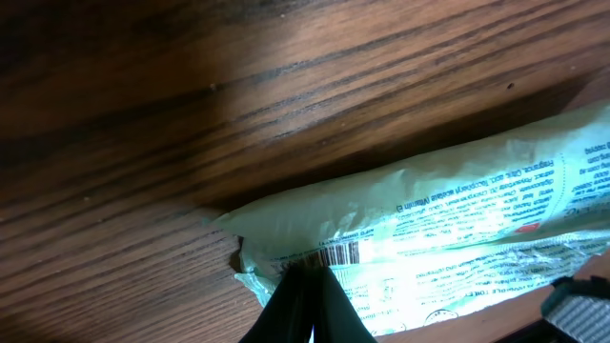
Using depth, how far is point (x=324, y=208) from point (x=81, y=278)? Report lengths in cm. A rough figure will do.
Somewhere around 7 centimetres.
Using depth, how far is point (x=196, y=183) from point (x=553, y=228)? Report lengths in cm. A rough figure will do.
Somewhere around 11 centimetres.
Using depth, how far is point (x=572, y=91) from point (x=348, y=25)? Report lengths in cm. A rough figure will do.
Somewhere around 9 centimetres.
